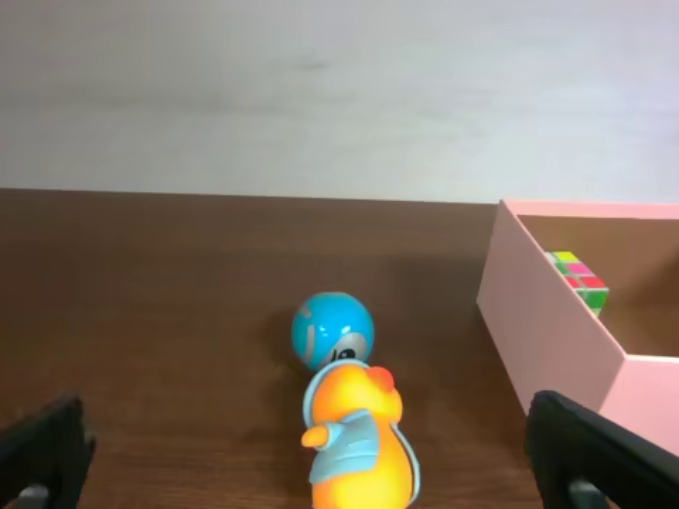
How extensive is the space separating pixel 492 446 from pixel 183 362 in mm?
227

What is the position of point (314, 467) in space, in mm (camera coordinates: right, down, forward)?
(-13, 110, 235)

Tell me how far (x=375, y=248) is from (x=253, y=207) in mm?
183

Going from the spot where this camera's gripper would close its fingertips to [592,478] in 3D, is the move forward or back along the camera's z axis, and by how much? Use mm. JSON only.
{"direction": "back", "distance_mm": 18}

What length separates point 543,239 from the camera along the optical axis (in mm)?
394

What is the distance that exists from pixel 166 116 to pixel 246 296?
30.2 centimetres

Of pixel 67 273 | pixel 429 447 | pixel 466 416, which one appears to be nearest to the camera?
pixel 429 447

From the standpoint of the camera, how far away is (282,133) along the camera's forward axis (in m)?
0.594

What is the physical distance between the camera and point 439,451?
291 mm

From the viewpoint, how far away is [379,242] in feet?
1.728

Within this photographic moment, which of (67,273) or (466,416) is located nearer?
(466,416)

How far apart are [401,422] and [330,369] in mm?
68

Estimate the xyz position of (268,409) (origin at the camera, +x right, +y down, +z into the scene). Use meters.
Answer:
(-0.050, 0.107, 0.314)

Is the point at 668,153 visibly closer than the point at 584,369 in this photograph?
No

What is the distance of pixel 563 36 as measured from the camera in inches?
21.02

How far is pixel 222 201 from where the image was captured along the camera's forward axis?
0.612 m

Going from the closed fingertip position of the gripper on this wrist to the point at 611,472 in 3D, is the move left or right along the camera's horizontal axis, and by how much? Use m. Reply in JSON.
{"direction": "right", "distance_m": 0.048}

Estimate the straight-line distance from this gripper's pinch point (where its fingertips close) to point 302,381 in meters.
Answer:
0.251

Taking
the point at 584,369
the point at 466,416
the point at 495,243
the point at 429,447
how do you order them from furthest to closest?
the point at 495,243
the point at 466,416
the point at 429,447
the point at 584,369

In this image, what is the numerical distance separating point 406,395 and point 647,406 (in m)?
0.146

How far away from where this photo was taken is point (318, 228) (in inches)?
21.80

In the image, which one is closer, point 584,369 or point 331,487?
point 331,487

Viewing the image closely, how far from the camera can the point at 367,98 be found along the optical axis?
571 mm

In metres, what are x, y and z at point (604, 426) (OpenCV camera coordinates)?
(0.043, 0.028, 0.077)

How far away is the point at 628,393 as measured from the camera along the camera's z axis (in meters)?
0.225

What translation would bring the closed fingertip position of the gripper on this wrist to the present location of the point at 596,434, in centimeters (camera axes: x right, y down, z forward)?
(4.8, -0.5, -1.9)

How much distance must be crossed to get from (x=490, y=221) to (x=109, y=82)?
51.1 centimetres
